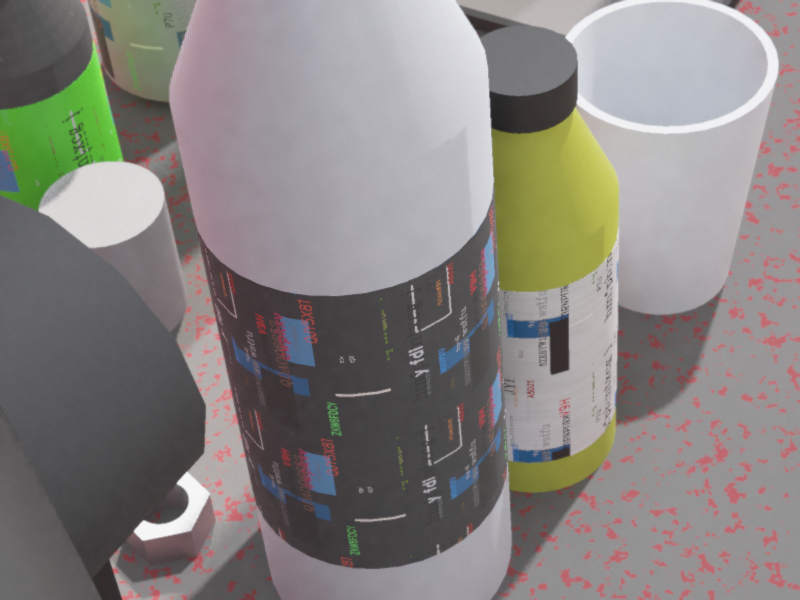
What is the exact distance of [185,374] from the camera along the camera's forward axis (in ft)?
1.106

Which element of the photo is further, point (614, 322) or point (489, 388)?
point (614, 322)

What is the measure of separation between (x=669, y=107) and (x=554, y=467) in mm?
139

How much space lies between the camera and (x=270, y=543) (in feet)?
1.737

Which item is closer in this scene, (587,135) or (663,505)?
(587,135)

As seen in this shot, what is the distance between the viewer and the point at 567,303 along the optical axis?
513mm

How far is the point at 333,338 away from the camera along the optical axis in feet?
1.440

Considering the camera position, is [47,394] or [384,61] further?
[384,61]

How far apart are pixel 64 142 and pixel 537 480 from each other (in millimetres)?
203

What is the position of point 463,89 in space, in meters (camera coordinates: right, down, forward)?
(0.015, -0.048, 0.413)

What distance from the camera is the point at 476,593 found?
0.535m

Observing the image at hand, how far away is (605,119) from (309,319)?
15.9 centimetres

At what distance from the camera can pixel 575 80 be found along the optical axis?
480mm

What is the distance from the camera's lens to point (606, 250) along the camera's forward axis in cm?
51.1

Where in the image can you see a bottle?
(552,262)

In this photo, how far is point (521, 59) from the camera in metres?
0.481

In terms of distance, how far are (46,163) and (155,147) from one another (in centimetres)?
8.2

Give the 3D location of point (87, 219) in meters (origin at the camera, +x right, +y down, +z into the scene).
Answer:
(-0.104, -0.027, 0.603)
